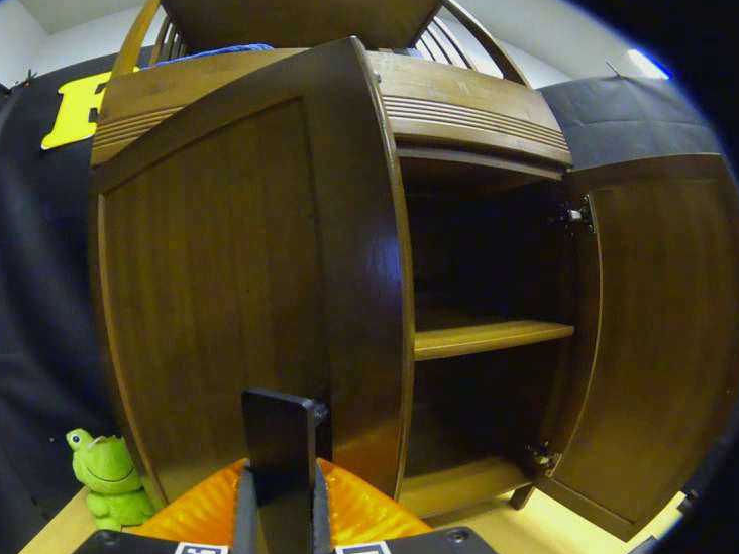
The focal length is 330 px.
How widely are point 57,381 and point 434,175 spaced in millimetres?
997

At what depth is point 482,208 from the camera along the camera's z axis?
596 millimetres

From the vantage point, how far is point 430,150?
0.319 meters

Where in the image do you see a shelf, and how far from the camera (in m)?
(490, 335), 0.366 m

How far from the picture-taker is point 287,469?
0.100m

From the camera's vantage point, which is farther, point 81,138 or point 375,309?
point 81,138

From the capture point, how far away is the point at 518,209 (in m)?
0.483

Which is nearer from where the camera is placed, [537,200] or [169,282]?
[169,282]

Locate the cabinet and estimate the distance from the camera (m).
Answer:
(472, 114), 0.324 m

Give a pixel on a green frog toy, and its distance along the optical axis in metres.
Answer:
(108, 468), 0.282 metres

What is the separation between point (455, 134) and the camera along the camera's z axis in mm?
314

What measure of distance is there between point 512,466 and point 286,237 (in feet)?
1.908

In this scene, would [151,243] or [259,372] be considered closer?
[259,372]

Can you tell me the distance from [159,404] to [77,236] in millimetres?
640

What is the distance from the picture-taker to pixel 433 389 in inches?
27.87

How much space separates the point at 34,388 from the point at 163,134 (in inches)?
35.02

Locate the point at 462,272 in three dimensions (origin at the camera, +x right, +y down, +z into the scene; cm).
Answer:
(20.4, -1.3, 68.0)

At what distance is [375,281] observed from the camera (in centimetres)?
14.2

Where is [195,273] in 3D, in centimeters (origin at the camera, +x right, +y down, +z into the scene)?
(-11.0, -0.4, 18.4)

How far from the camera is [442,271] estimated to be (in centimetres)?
68.0
